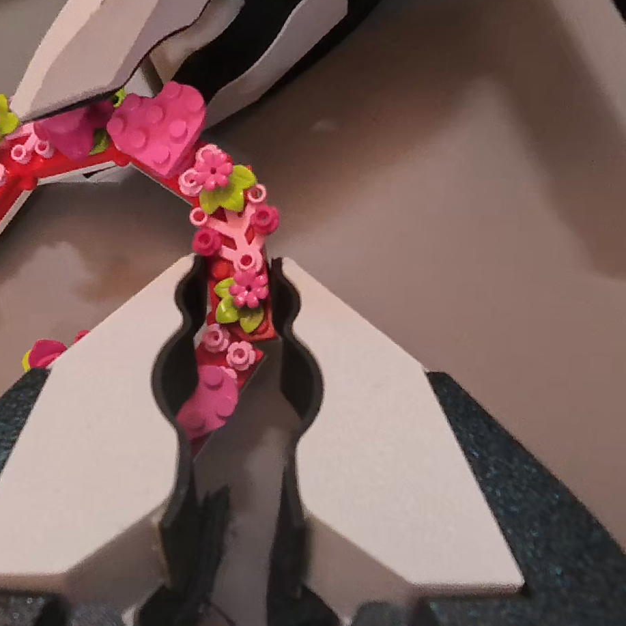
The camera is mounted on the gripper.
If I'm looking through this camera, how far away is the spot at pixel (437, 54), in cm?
20.6 centimetres
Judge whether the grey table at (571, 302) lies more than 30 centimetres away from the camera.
no
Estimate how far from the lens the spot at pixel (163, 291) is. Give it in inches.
4.5 inches
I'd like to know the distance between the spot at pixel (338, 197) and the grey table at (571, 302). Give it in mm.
80 millimetres
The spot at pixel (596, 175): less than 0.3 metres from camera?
yes
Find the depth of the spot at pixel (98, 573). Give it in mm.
61 millimetres
